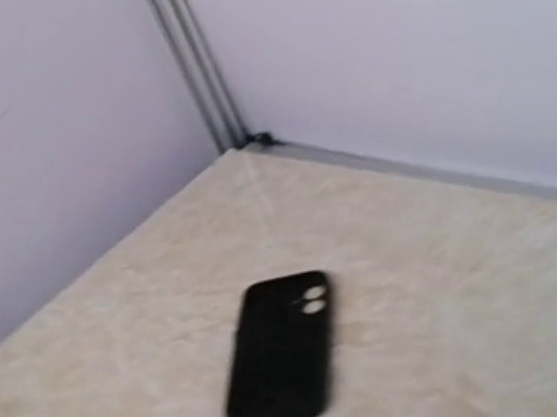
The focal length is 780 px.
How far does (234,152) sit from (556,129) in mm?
394

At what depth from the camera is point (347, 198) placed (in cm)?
74.9

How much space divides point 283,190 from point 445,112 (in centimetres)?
18.5

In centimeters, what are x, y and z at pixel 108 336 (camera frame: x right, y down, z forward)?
(-15.4, 11.8, 69.9)

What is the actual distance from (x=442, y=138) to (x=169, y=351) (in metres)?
0.324

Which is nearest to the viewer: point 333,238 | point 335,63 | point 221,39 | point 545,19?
point 545,19

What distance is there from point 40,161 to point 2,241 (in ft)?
0.310

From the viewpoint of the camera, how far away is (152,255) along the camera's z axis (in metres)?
0.788

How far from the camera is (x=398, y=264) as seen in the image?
64.0 centimetres

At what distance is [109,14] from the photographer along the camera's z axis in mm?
838

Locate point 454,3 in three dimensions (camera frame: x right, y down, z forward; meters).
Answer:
(0.147, -0.168, 0.629)

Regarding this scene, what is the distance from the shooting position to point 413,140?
2.526ft

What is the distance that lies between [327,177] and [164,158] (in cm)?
23.0

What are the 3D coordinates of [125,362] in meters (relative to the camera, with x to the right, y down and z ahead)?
(-0.131, 0.133, 0.659)

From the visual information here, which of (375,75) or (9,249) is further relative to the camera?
(9,249)

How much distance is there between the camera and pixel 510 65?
2.071 feet

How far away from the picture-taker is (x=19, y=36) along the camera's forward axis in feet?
2.513

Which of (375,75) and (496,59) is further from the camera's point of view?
(375,75)

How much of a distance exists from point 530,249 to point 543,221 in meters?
0.034

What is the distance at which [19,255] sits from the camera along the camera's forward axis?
808 millimetres

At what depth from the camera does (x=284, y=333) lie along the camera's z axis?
0.612m

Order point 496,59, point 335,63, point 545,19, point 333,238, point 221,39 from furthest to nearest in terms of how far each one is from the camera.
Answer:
point 221,39
point 335,63
point 333,238
point 496,59
point 545,19

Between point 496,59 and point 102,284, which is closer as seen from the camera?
point 496,59
